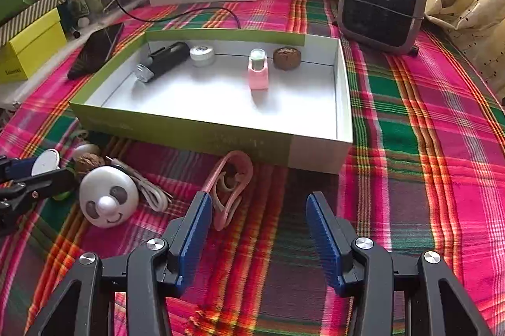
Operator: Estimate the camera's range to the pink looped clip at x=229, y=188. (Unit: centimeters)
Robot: 14.8 cm
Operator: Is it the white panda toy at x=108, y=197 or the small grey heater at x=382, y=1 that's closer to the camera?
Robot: the white panda toy
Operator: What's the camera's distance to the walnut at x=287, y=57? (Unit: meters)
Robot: 0.231 m
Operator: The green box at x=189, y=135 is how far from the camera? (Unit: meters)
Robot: 0.164 m
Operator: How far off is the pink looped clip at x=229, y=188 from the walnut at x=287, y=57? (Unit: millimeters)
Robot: 148 mm
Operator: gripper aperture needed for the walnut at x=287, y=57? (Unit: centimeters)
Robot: 2.9 cm
